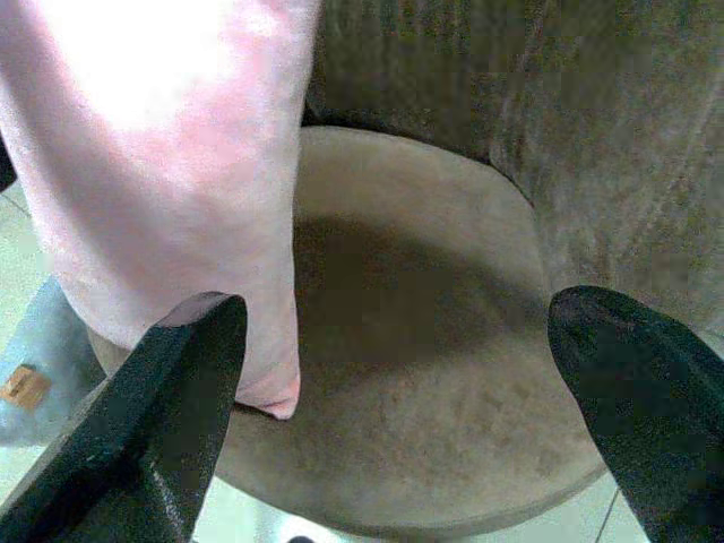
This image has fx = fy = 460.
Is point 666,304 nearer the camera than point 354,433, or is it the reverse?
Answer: point 666,304
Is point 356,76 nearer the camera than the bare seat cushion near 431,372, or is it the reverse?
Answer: bare seat cushion near 431,372
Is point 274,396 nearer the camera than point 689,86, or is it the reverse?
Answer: point 689,86
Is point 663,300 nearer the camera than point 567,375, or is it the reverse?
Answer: point 567,375
